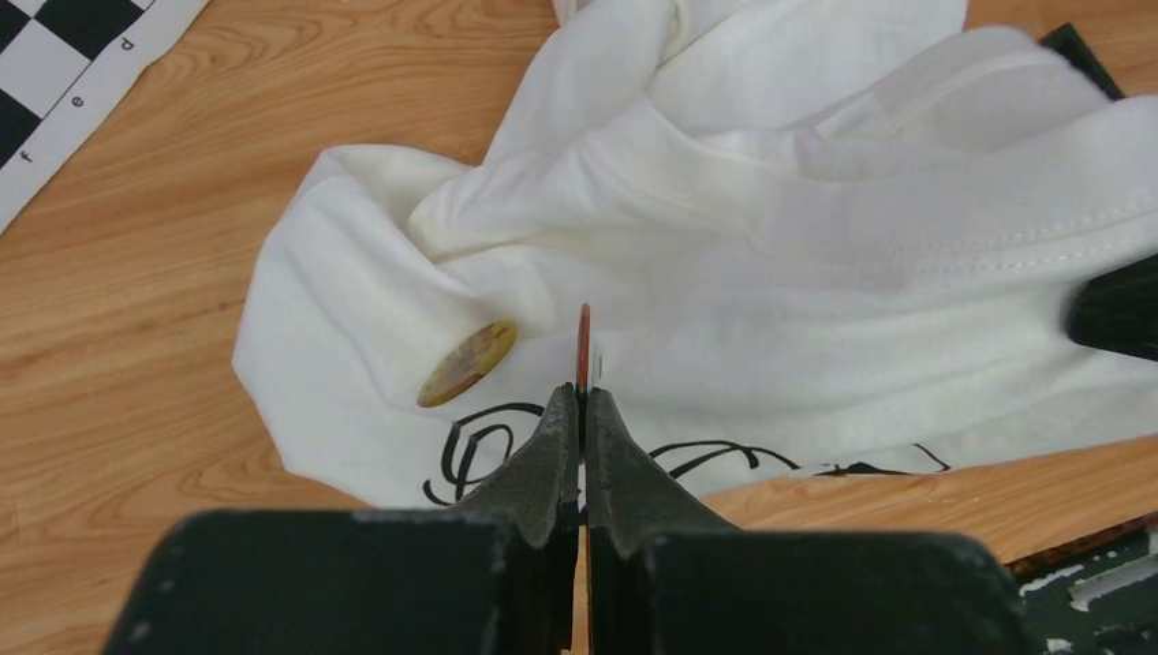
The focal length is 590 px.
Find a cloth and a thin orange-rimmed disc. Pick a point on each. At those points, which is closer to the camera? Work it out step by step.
Cloth: at (826, 184), depth ≈ 15.2 cm
Thin orange-rimmed disc: at (471, 360), depth ≈ 21.3 cm
Depths: 15.2 < 21.3
Answer: cloth
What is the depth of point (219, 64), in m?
0.302
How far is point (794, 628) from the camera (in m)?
0.030
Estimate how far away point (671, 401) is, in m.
0.163
